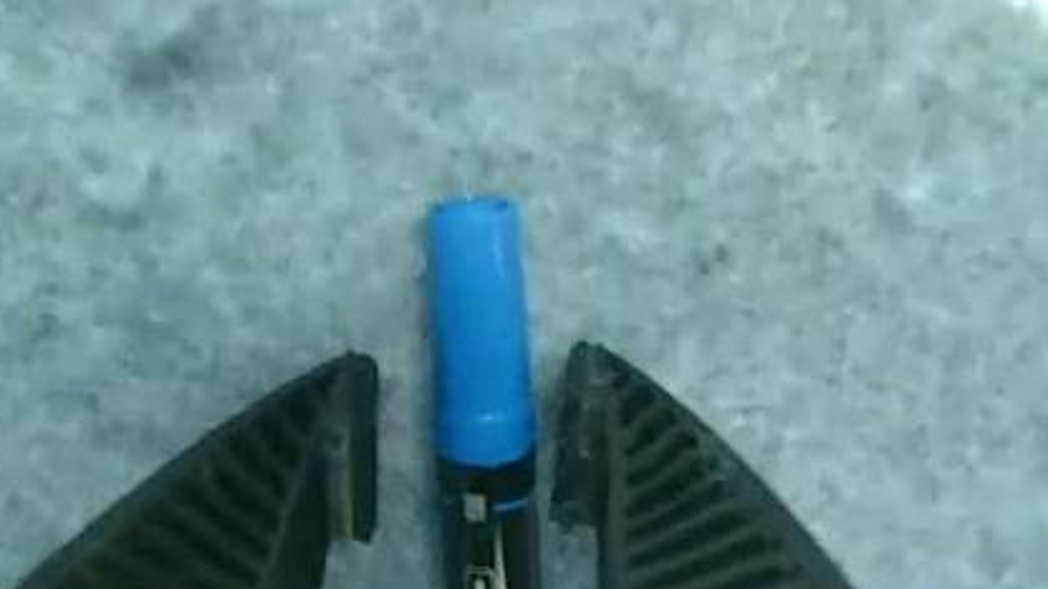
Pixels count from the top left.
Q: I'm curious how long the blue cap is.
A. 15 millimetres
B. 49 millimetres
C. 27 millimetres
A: C
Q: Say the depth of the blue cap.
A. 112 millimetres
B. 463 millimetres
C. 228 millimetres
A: A
